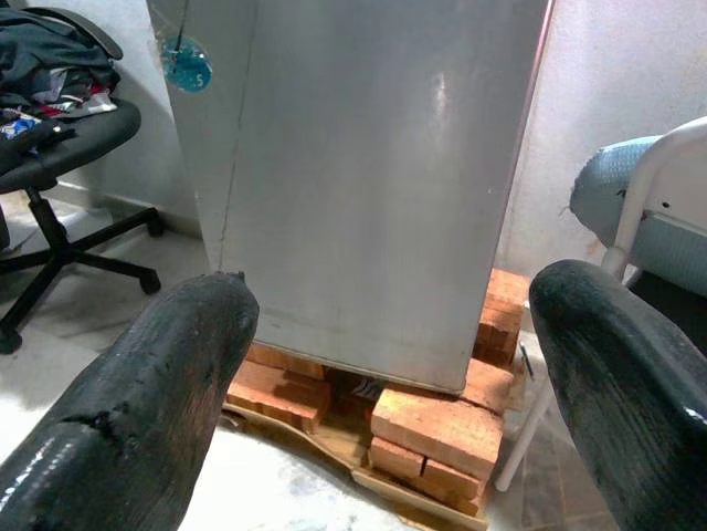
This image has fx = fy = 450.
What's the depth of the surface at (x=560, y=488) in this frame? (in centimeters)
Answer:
85.1 cm
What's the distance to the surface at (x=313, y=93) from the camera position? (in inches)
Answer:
20.1 in
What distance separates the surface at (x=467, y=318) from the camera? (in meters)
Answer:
0.653 m
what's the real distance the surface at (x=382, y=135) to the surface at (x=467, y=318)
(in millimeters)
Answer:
299 mm
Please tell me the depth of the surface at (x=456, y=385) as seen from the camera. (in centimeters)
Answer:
75.7 cm
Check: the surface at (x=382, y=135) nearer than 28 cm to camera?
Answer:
nope
